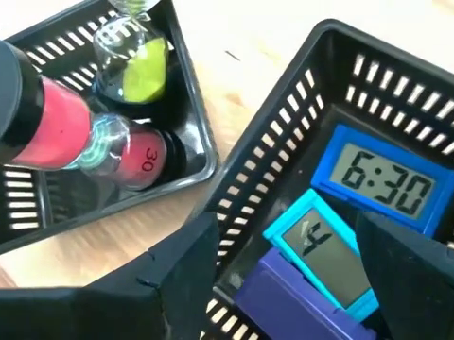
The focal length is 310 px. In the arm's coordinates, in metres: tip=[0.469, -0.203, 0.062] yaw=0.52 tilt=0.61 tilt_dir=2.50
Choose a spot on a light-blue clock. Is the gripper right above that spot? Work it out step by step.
Light-blue clock: pixel (320, 247)
Spot straight below the gripper: (311, 223)
Gap right in the image: about 0.003 m
Gap up in the image: about -0.012 m
Image right, in the arm's axes = (cos(yaw), sin(yaw)) = (cos(0.52), sin(0.52)) = (0.868, 0.497)
Image up, in the arm's axes = (-sin(yaw), cos(yaw)) = (-0.497, 0.868)
Move = gap right * image right + gap up * image up = 0.003 * (0.868, 0.497) + (-0.012) * (-0.497, 0.868) = (0.009, -0.009) m
Goal = tip + move = (0.469, -0.203) + (0.009, -0.009) = (0.478, -0.212) m
Length of the move = sqrt(0.009^2 + (-0.009)^2) = 0.013 m
Lined up (within 0.02 m)? 0.013 < 0.02, so yes
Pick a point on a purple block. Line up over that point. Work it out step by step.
Purple block: pixel (286, 297)
Spot straight below the gripper: (311, 223)
Gap right in the image: about -0.011 m
Gap up in the image: about -0.034 m
Image right, in the arm's axes = (cos(yaw), sin(yaw)) = (cos(0.52), sin(0.52)) = (0.868, 0.497)
Image up, in the arm's axes = (-sin(yaw), cos(yaw)) = (-0.497, 0.868)
Move = gap right * image right + gap up * image up = -0.011 * (0.868, 0.497) + (-0.034) * (-0.497, 0.868) = (0.007, -0.035) m
Goal = tip + move = (0.469, -0.203) + (0.007, -0.035) = (0.476, -0.238) m
Length of the move = sqrt(0.007^2 + (-0.035)^2) = 0.036 m
Lined up already (within 0.02 m)? 0.036 >= 0.02, so no
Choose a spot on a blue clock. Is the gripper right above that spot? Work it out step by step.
Blue clock: pixel (390, 189)
Spot straight below the gripper: (311, 223)
Gap right in the image: about 0.038 m
Gap up in the image: about 0.015 m
Image right, in the arm's axes = (cos(yaw), sin(yaw)) = (cos(0.52), sin(0.52)) = (0.868, 0.497)
Image up, in the arm's axes = (-sin(yaw), cos(yaw)) = (-0.497, 0.868)
Move = gap right * image right + gap up * image up = 0.038 * (0.868, 0.497) + 0.015 * (-0.497, 0.868) = (0.026, 0.032) m
Goal = tip + move = (0.469, -0.203) + (0.026, 0.032) = (0.495, -0.171) m
Length of the move = sqrt(0.026^2 + 0.032^2) = 0.041 m
Lined up (within 0.02 m)? 0.041 >= 0.02, so no
